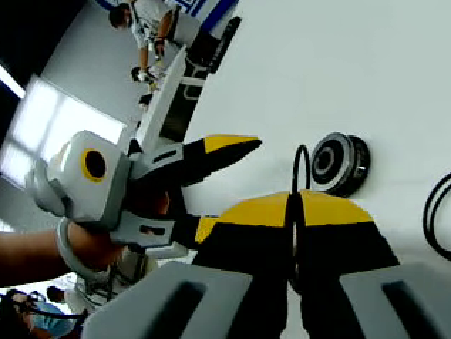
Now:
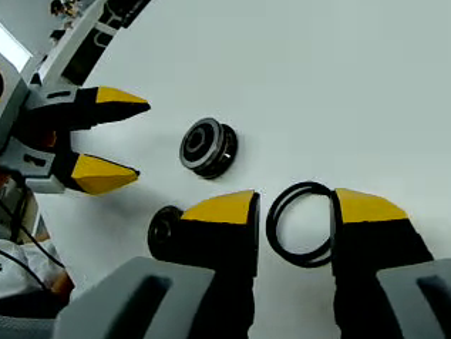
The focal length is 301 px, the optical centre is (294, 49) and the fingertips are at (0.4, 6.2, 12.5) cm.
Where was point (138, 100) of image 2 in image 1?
[248, 138]
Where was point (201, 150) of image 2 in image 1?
[333, 169]
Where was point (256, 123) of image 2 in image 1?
[384, 124]
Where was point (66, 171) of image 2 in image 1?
[188, 236]
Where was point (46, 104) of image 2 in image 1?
[152, 169]
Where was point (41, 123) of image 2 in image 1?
[151, 188]
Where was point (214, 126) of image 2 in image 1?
[341, 140]
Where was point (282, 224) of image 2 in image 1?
[439, 219]
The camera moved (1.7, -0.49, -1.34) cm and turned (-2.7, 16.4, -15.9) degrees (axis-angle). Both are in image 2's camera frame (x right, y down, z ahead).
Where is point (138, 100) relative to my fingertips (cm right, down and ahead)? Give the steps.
In image 1: (248, 138)
Lens distortion: too large to triangulate
Estimated depth ~ 21.7 cm
Right of the camera ~ -12.5 cm
Down from the camera ~ 4.1 cm
From the fingertips = (right, down, depth) - fingertips = (-12.5, 4.1, 21.7) - (0.4, 6.2, 12.5) = (-12.9, -2.1, 9.2) cm
If I closed now, would that point be between the fingertips? no
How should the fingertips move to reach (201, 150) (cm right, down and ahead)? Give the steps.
In image 1: (333, 169)
Lens distortion: too large to triangulate
Estimated depth ~ 19.1 cm
Right of the camera ~ -6.4 cm
Down from the camera ~ 6.9 cm
From the fingertips = (right, down, depth) - fingertips = (-6.4, 6.9, 19.1) - (0.4, 6.2, 12.5) = (-6.8, 0.7, 6.6) cm
If I closed now, would that point be between the fingertips? no
